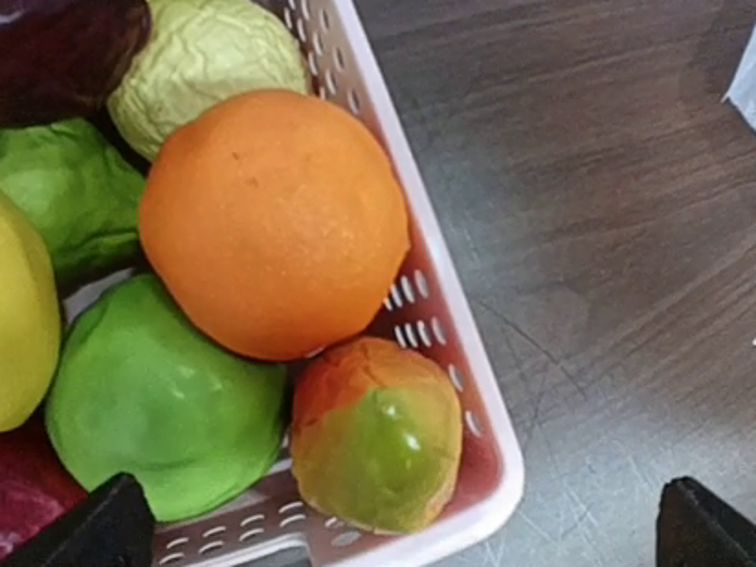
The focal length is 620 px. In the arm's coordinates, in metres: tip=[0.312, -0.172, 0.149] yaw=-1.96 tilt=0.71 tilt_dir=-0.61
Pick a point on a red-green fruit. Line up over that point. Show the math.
Red-green fruit: pixel (378, 435)
Where the gripper would land: (381, 490)
Gap right in the image: about -0.001 m
Gap up in the image: about 0.013 m
Image right, in the arm's axes = (cos(yaw), sin(yaw)) = (cos(-1.96), sin(-1.96)) = (-0.379, -0.925)
Image up, in the arm's axes = (-sin(yaw), cos(yaw)) = (0.925, -0.379)
Move = gap right * image right + gap up * image up = -0.001 * (-0.379, -0.925) + 0.013 * (0.925, -0.379) = (0.012, -0.004) m
Target = tip + move = (0.312, -0.172) + (0.012, -0.004) = (0.324, -0.176) m
Length of the move = sqrt(0.012^2 + (-0.004)^2) = 0.013 m
Lined up before the move (within 0.02 m)? 0.013 < 0.02, so yes
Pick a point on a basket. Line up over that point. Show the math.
Basket: pixel (430, 311)
Where the gripper would land: (381, 490)
Gap right in the image: about 0.022 m
Gap up in the image: about 0.042 m
Image right, in the arm's axes = (cos(yaw), sin(yaw)) = (cos(-1.96), sin(-1.96)) = (-0.379, -0.925)
Image up, in the arm's axes = (-sin(yaw), cos(yaw)) = (0.925, -0.379)
Move = gap right * image right + gap up * image up = 0.022 * (-0.379, -0.925) + 0.042 * (0.925, -0.379) = (0.031, -0.036) m
Target = tip + move = (0.312, -0.172) + (0.031, -0.036) = (0.343, -0.208) m
Length of the move = sqrt(0.031^2 + (-0.036)^2) = 0.048 m
Lined up before the move (within 0.02 m)? 0.048 >= 0.02, so no
